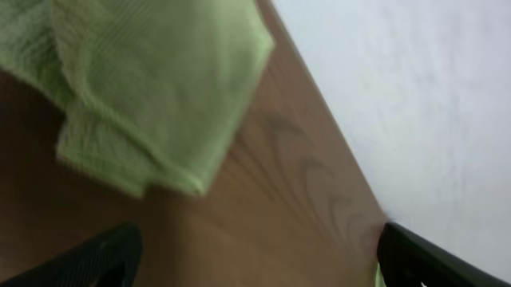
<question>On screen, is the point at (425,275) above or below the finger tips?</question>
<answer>Below</answer>
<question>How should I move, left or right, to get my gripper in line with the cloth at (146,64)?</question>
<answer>Left</answer>
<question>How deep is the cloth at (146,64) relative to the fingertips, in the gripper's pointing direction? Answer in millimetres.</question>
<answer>100 mm</answer>
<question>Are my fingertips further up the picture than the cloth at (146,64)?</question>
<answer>No</answer>
